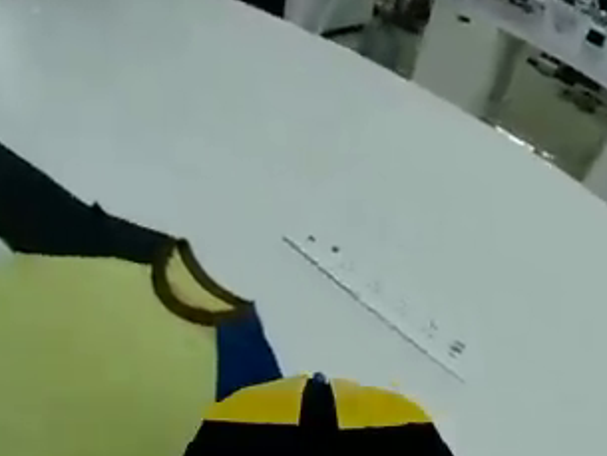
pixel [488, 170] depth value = 74.7 centimeters.
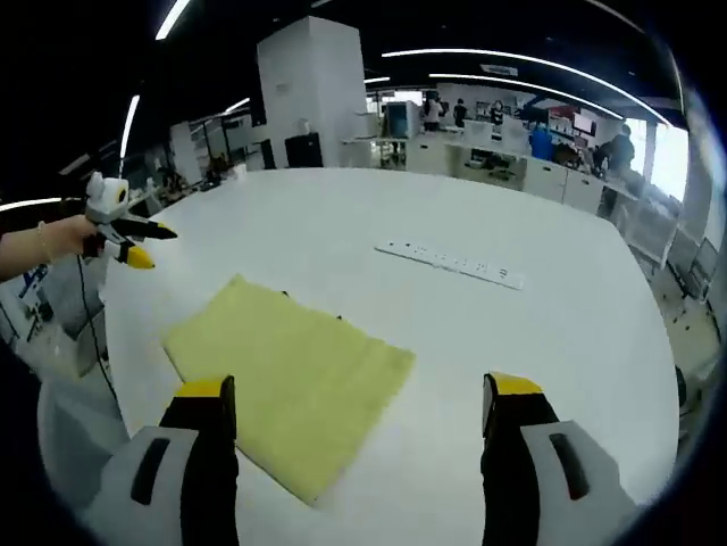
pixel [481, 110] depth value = 432.1 centimeters.
